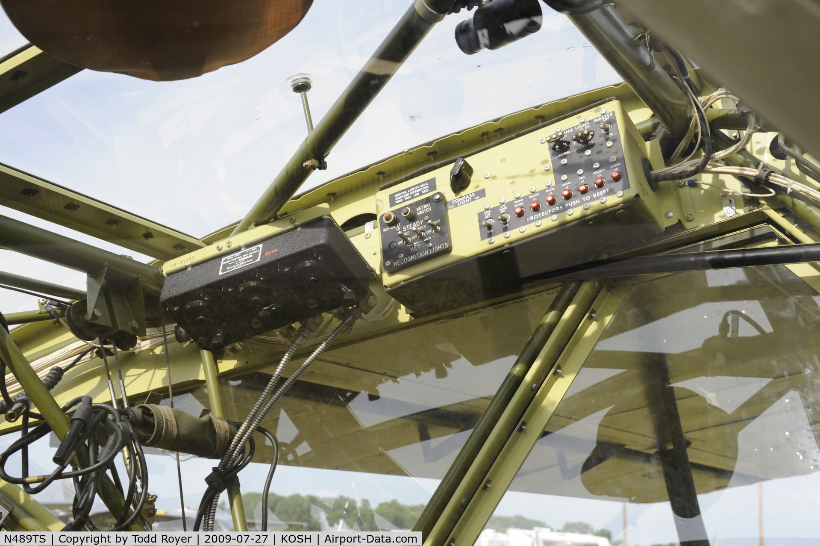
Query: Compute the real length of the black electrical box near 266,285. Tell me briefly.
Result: At its longest, the black electrical box near 266,285 measures roughly 25.2 cm.
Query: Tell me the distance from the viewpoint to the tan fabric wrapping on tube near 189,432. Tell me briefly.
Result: The camera is separated from the tan fabric wrapping on tube near 189,432 by 102.9 cm.
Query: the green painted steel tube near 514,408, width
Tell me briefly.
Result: The green painted steel tube near 514,408 is approximately 2.6 cm in width.
